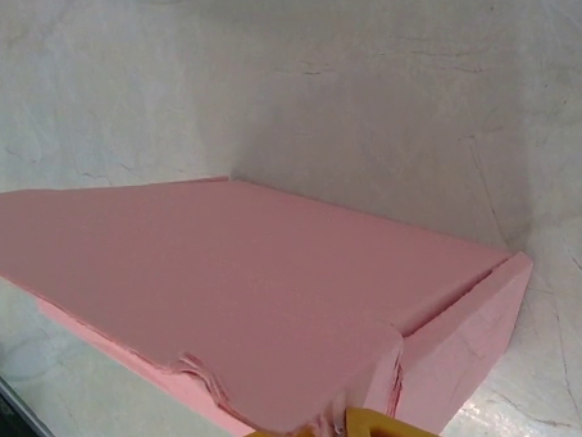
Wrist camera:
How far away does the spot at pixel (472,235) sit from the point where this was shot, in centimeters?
19.1
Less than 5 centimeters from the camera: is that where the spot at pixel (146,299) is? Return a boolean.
False
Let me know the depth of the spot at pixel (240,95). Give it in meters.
0.261
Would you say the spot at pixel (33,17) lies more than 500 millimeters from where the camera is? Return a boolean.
False
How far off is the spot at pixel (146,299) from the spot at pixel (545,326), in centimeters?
14.3
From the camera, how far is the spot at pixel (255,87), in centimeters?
25.4
